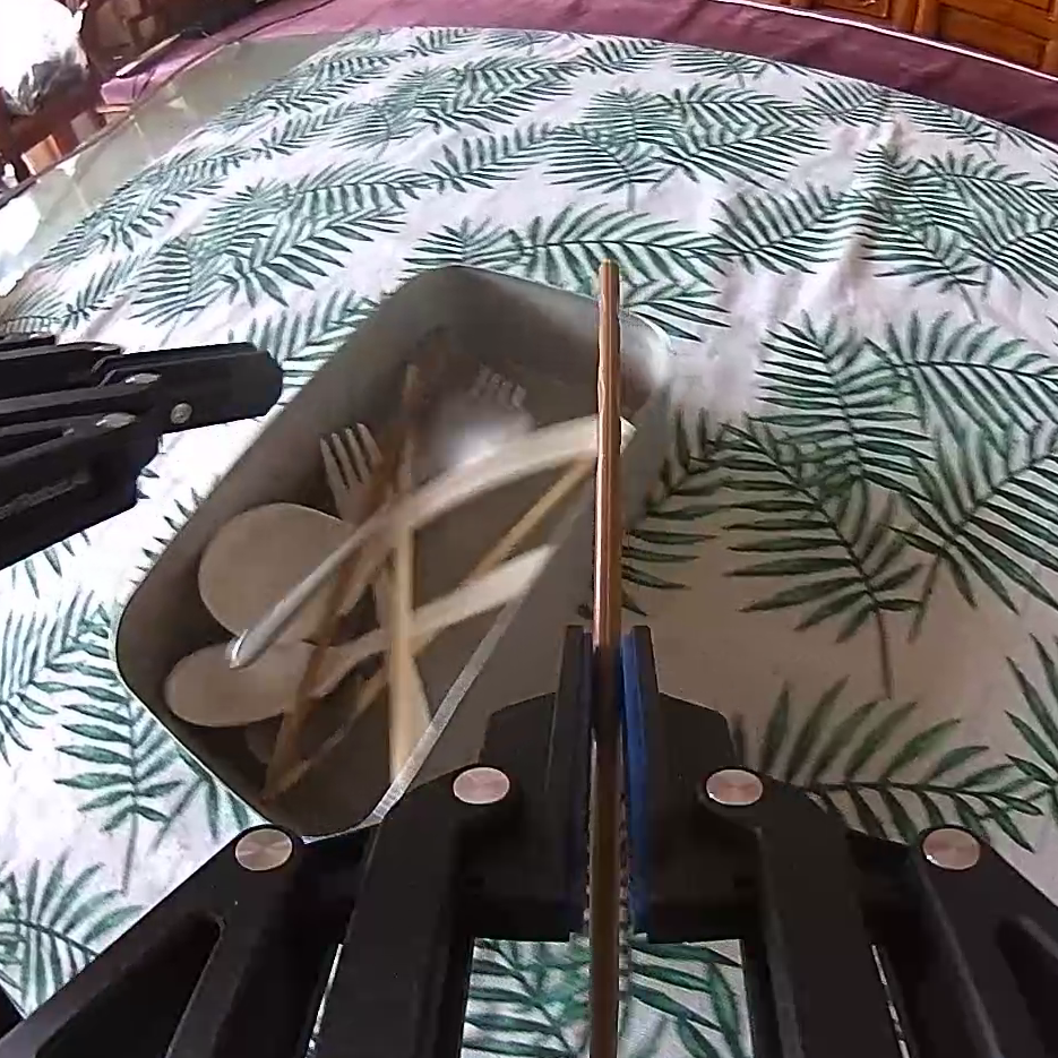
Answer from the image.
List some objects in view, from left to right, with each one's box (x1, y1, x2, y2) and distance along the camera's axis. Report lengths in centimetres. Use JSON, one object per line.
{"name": "gray plastic tray", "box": [115, 267, 668, 836], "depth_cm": 28.1}
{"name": "white spoon", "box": [165, 548, 551, 728], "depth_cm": 20.5}
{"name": "white spoon", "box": [197, 502, 352, 640], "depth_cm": 22.9}
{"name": "white spoon", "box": [229, 416, 596, 668], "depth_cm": 26.5}
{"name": "metal fork", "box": [320, 424, 430, 779], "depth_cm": 26.5}

